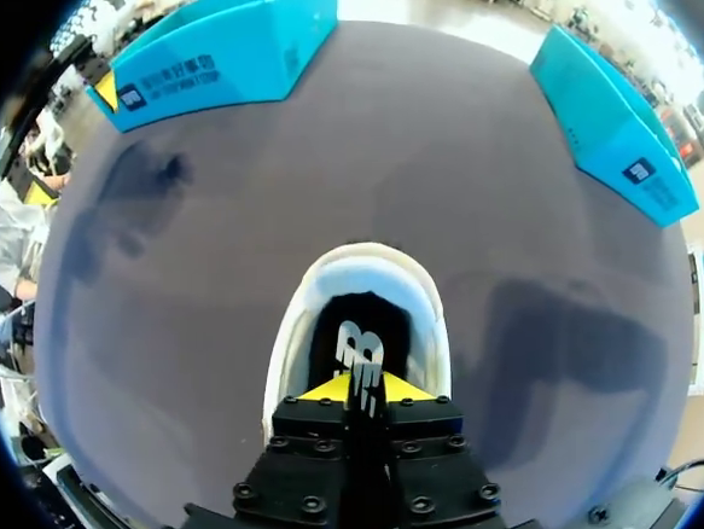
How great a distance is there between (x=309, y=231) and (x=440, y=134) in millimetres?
177

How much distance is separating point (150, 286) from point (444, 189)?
0.311 m

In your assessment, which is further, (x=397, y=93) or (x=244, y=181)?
(x=397, y=93)

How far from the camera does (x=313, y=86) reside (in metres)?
0.268

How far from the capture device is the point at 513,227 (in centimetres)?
21.2

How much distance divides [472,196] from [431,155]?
0.194 ft

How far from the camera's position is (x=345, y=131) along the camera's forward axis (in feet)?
0.796

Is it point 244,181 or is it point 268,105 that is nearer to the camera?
point 244,181

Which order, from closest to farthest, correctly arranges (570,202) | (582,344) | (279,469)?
1. (279,469)
2. (582,344)
3. (570,202)

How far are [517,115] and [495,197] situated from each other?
178 millimetres

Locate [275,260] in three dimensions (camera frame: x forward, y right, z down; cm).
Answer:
(20.6, -6.3, -0.4)

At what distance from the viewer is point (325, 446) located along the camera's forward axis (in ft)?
0.212

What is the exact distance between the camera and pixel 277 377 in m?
0.099

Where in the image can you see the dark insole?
[358,333]

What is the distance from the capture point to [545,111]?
10.70 inches

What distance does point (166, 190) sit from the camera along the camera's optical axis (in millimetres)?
231

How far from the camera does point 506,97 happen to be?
0.273 m

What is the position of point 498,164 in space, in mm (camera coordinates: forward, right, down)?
(233, 159, -113)
